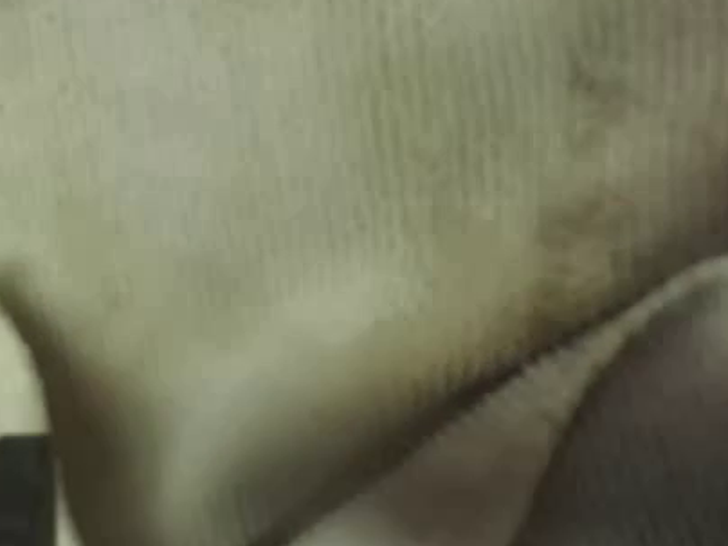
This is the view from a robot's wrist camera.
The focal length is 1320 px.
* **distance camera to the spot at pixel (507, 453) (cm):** 17.2
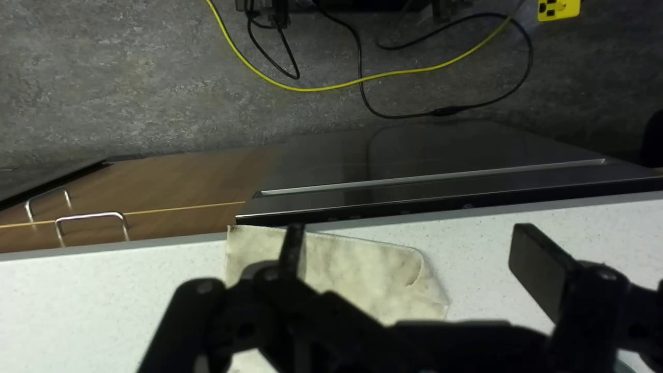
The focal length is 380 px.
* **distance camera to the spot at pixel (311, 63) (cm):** 123.0
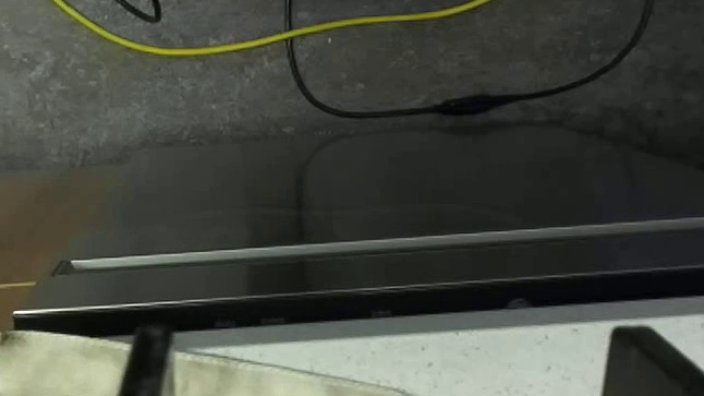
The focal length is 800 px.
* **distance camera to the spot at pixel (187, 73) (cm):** 123.8
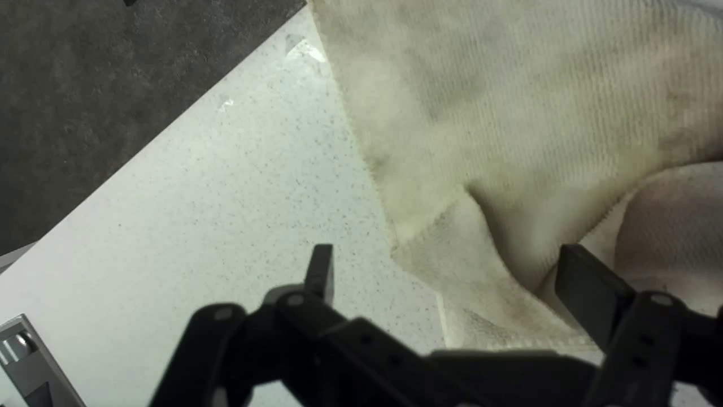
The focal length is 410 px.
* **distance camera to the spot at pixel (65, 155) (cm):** 218.6
